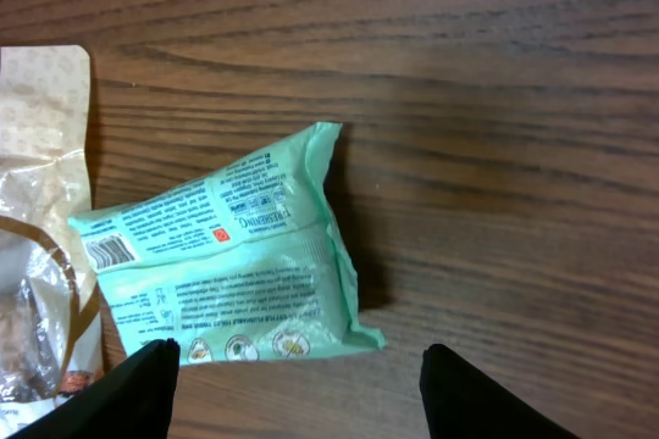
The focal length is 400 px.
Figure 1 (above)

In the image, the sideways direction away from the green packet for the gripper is right.
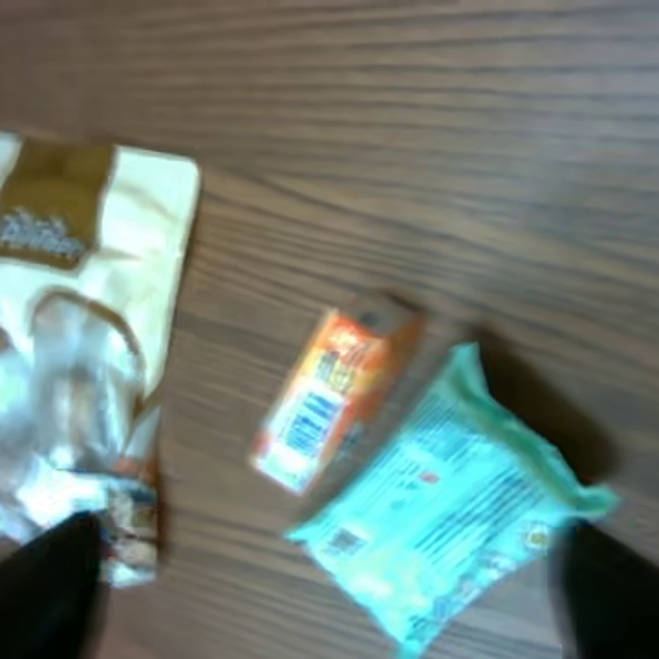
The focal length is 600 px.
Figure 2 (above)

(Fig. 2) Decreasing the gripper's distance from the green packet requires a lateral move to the right.
